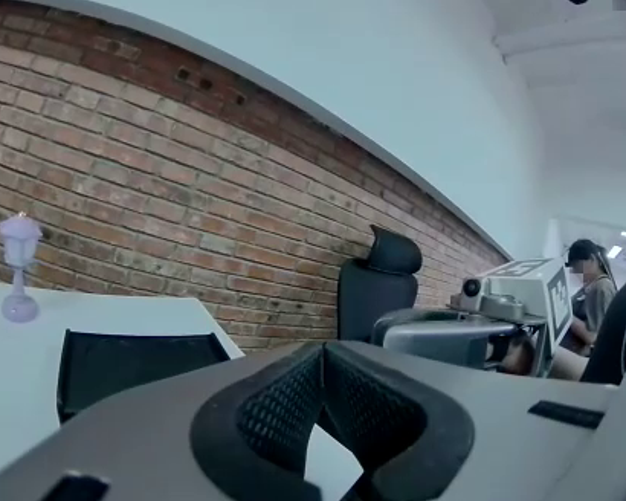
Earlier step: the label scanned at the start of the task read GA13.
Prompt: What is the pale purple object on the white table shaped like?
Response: A small street lamp or lantern

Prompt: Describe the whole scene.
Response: A gripper with dark, textured fingers points into a bright room with a brick wall that is white higher up. A small pale purple lamp-shaped ornament stands on a white table at the left, with a black chair behind the gripper. On the right are some grey and white equipment with black-and-white markers and a person wearing a dark cap.

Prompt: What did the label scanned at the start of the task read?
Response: GA13

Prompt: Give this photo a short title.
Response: Gripper view of a brick-walled office

Prompt: Is the point at column 135, row 365 less than 11 centimeters from the camera? Return JSON.
Response: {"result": false}

Prompt: At what distance from the camera does pixel column 490, row 174 appear in centimetres? Return JSON.
Response: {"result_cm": 122.4}

